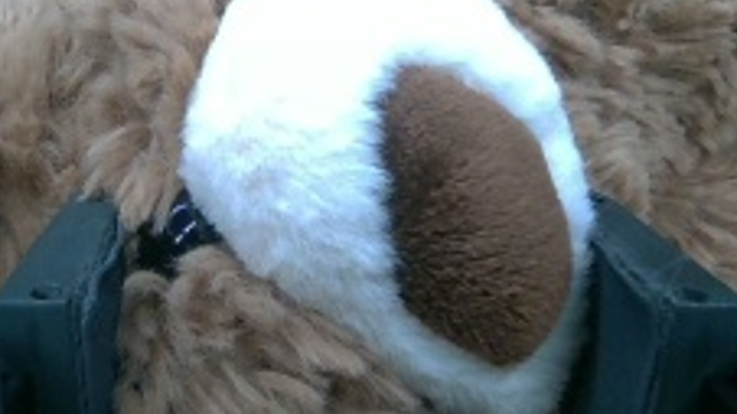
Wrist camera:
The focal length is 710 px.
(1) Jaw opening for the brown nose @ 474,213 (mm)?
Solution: ~21 mm.
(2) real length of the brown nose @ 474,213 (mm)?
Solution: ~35 mm.
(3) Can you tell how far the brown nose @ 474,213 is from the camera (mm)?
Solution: ~85 mm.
